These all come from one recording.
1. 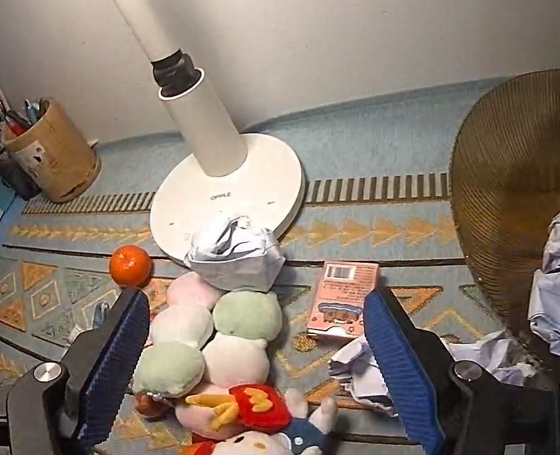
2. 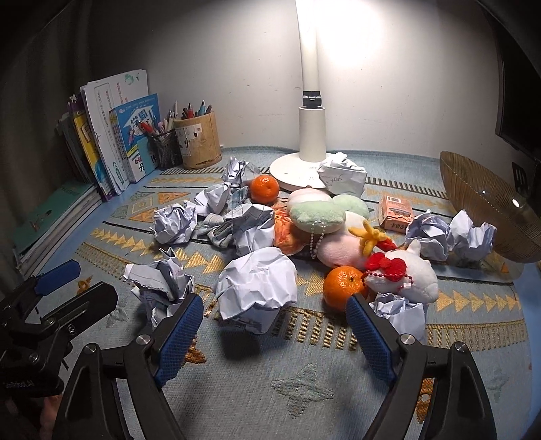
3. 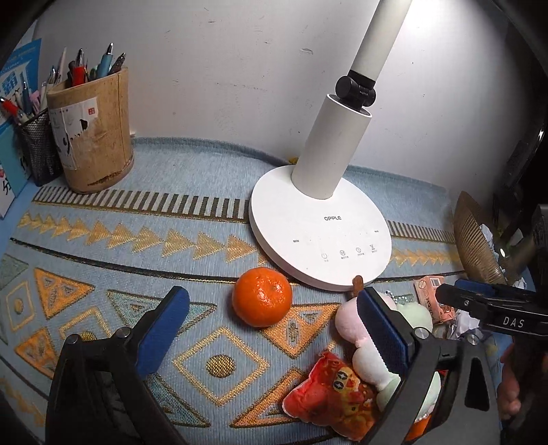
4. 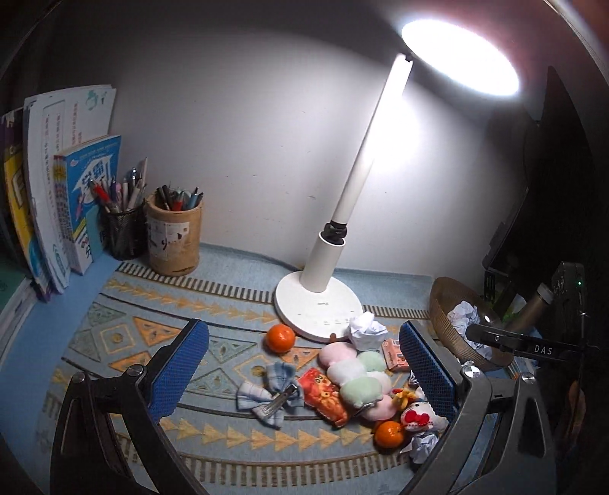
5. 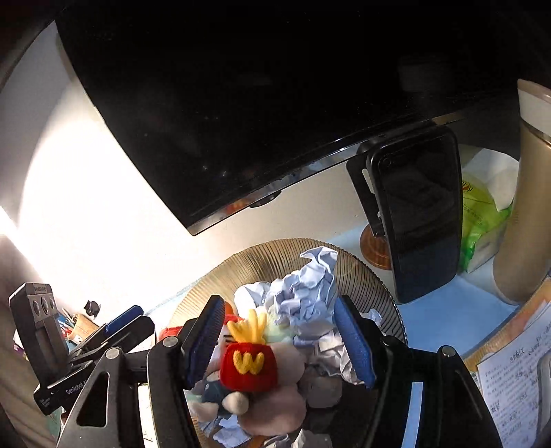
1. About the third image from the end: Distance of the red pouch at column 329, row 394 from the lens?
approximately 0.095m
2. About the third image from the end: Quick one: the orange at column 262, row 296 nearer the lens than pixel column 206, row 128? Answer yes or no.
yes
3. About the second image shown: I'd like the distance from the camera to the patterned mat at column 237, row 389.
approximately 0.122m
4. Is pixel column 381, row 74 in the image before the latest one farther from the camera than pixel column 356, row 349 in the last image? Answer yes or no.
yes
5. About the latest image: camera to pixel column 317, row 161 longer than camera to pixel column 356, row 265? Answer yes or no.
no
